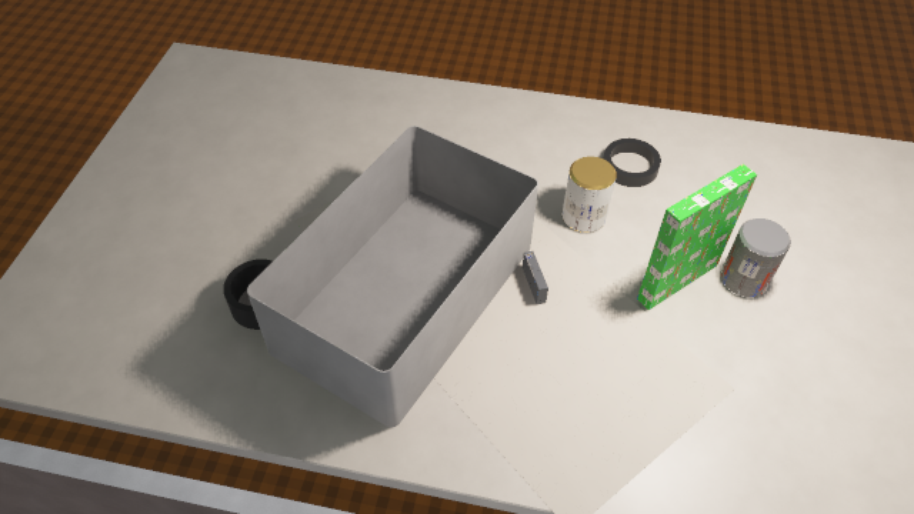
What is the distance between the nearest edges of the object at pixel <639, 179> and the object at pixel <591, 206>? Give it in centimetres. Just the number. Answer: 6.7
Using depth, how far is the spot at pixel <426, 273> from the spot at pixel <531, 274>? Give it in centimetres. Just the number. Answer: 16.9
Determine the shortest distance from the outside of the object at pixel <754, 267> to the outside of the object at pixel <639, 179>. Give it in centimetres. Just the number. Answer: 20.3
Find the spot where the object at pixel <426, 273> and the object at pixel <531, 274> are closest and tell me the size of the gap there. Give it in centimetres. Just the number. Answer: 0.8
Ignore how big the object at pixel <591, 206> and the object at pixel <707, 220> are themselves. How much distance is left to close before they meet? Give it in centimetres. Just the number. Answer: 13.9
